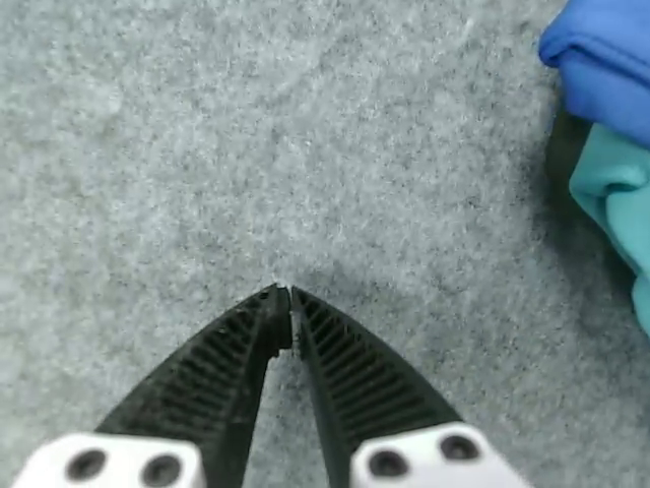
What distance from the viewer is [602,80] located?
101 mm

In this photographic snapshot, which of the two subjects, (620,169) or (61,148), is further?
(61,148)

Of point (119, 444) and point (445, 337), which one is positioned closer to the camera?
point (119, 444)

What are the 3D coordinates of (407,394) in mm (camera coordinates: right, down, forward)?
(17, 31, 91)

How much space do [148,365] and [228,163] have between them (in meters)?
0.063

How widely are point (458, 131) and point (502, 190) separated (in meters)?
0.024

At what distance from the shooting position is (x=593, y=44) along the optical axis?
9.7cm

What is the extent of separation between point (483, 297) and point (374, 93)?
0.239 feet

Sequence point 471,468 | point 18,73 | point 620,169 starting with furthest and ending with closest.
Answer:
1. point 18,73
2. point 620,169
3. point 471,468

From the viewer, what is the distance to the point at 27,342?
0.128m

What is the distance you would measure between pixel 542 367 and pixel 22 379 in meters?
0.153

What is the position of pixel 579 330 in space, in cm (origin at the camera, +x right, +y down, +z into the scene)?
(8.3, 3.0, 14.9)

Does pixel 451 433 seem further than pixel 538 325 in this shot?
No

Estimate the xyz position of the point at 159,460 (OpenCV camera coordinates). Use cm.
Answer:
(-2.5, 3.5, 7.2)

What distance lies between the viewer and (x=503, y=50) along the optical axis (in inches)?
5.97

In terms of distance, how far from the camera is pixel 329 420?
0.088 metres

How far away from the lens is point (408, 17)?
0.487ft

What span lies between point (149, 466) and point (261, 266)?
72 mm

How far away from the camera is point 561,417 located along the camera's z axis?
146 mm

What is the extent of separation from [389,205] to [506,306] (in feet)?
0.160

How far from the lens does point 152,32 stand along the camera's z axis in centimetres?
13.8

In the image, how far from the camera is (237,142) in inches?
5.47

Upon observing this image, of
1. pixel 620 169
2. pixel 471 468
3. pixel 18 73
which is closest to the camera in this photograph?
pixel 471 468
